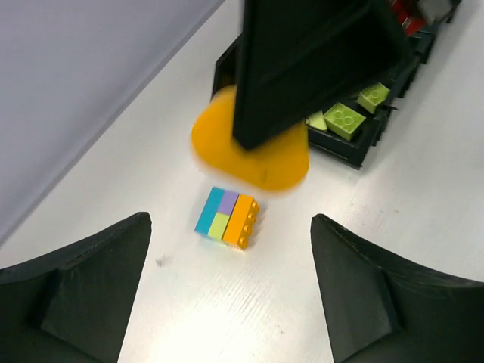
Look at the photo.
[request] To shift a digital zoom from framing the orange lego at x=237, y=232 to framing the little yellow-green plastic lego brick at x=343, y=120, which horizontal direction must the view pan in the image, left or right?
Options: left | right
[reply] right
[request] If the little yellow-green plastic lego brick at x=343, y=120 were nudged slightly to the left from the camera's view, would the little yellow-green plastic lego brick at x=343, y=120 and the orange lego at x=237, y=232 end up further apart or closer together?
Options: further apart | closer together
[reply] closer together
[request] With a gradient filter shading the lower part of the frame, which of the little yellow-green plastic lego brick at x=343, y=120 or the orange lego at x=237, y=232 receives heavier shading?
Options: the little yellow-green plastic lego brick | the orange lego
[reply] the orange lego
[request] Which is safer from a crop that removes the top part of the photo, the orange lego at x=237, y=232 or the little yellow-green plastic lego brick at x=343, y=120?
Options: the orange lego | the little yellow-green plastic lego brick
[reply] the orange lego
